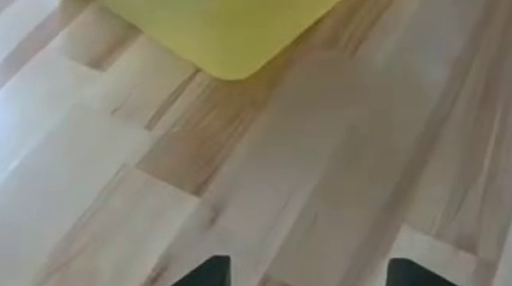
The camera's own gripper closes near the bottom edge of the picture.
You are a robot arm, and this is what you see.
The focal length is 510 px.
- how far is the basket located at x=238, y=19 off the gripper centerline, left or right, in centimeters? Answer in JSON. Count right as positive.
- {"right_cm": -2.6}
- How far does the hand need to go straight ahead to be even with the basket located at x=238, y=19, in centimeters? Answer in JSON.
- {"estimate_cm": 15.3}
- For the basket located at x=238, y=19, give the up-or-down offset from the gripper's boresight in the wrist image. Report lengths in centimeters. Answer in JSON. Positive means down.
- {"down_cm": -5.2}
